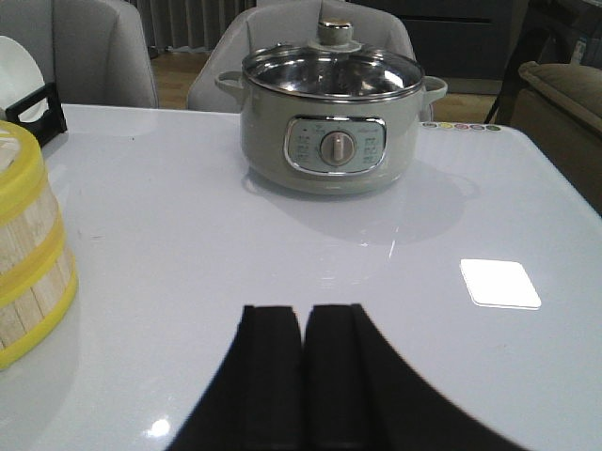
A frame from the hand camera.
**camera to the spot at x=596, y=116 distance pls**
119.8 centimeters

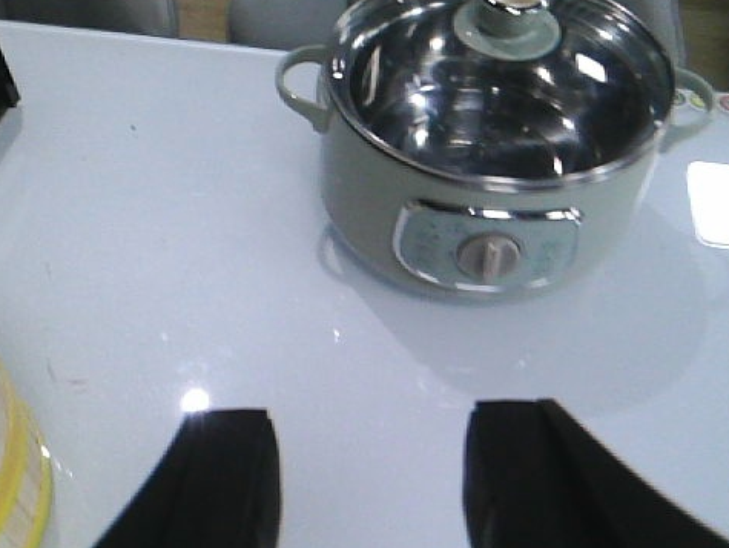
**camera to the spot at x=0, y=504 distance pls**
39.5 centimeters

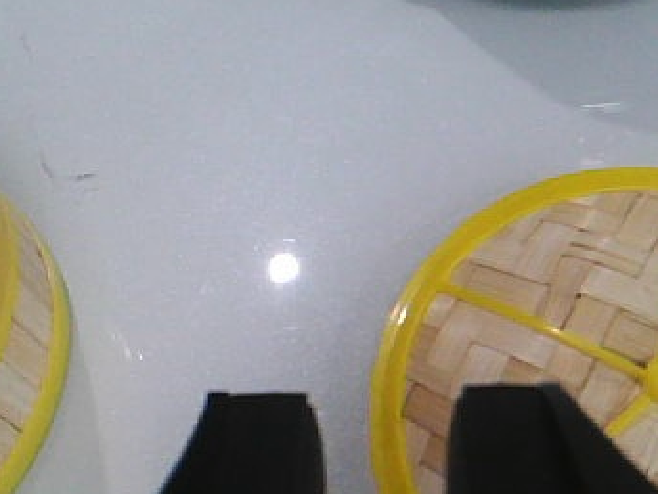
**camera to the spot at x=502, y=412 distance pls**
10.8 centimeters

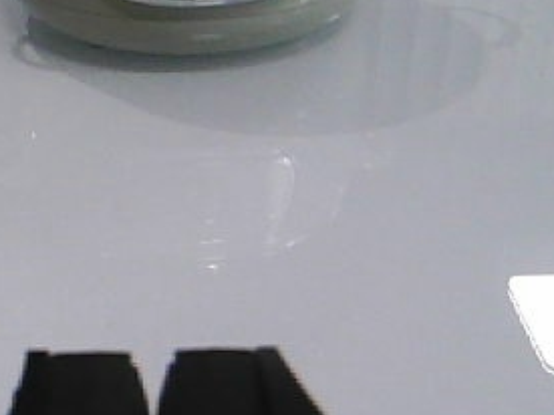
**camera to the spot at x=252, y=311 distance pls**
39.4 centimeters

